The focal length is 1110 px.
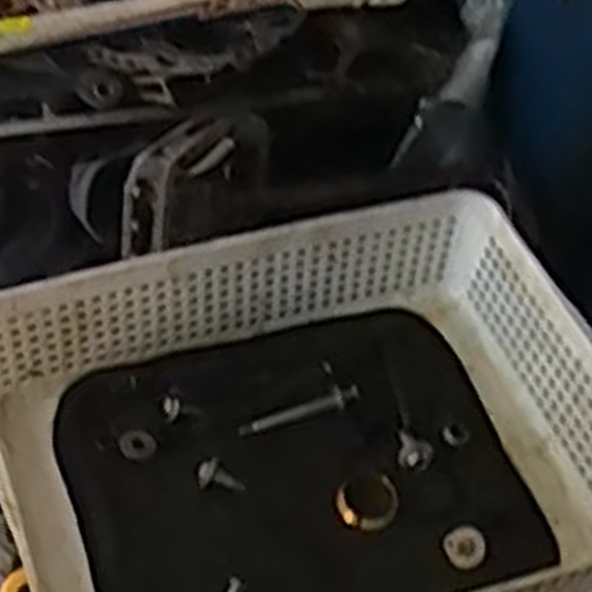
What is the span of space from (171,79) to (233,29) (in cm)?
6.3

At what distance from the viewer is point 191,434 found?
2.099ft

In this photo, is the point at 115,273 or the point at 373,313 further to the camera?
the point at 373,313

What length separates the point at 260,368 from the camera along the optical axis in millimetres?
666

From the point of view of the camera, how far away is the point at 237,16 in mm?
766

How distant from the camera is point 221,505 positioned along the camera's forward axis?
61.0 centimetres

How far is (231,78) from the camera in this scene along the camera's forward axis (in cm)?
75.3

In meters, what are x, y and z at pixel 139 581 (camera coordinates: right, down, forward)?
(-0.083, 0.152, 0.578)

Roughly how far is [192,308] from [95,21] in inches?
8.24

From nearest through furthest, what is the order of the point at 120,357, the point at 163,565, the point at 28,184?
the point at 163,565
the point at 120,357
the point at 28,184

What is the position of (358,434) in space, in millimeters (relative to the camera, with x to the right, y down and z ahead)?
(36, 81, 649)

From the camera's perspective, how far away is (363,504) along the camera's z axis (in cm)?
62.4

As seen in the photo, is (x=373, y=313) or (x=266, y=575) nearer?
(x=266, y=575)

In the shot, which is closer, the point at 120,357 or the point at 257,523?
the point at 257,523

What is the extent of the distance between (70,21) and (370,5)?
0.208 meters

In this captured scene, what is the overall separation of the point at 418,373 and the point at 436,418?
0.113ft

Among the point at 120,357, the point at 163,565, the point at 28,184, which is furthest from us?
the point at 28,184

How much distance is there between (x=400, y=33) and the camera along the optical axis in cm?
78.7

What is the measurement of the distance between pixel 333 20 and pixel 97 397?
1.040 ft

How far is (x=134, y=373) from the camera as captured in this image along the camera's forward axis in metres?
0.664

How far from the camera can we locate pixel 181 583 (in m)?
0.579

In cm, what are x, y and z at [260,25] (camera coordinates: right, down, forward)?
(-2.5, -18.5, 77.0)

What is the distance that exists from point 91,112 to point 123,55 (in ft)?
0.143
